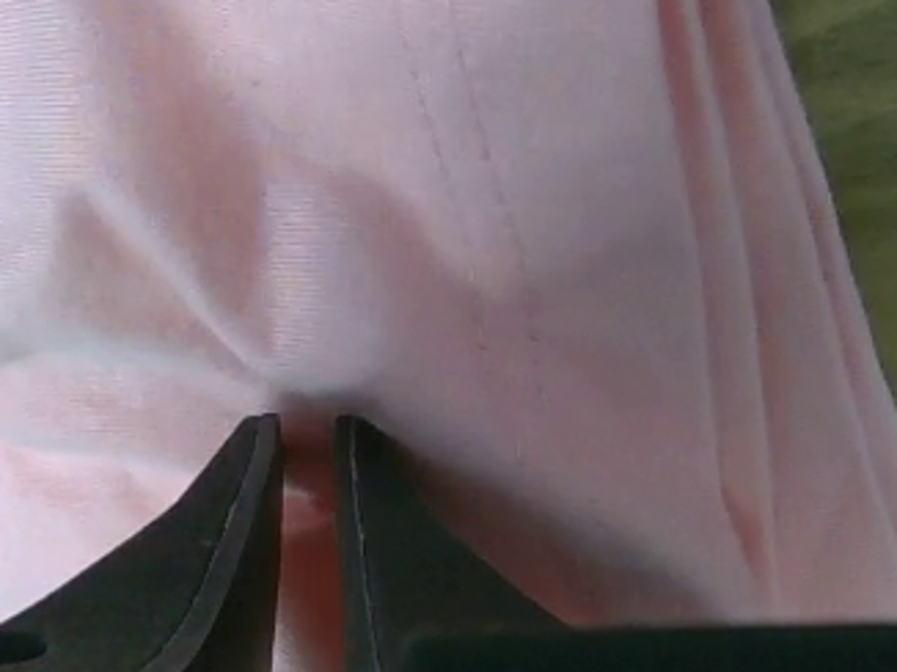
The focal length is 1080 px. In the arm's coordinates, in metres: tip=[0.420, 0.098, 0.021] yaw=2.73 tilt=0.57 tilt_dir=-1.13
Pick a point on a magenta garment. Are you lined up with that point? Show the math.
Magenta garment: pixel (364, 86)
Where the gripper would land: (307, 440)
Offset right in the image: about 0.009 m
Offset up in the image: about 0.051 m
Image right, in the arm's axes = (cos(yaw), sin(yaw)) = (cos(2.73), sin(2.73)) = (-0.916, 0.400)
Image up, in the arm's axes = (-sin(yaw), cos(yaw)) = (-0.400, -0.916)
Move = offset right * image right + offset up * image up = 0.009 * (-0.916, 0.400) + 0.051 * (-0.400, -0.916) = (-0.029, -0.043) m
Goal = tip + move = (0.420, 0.098) + (-0.029, -0.043) = (0.391, 0.055) m
Length of the move = sqrt((-0.029)^2 + (-0.043)^2) = 0.052 m
Lined up (within 0.02 m)? 0.052 >= 0.02, so no
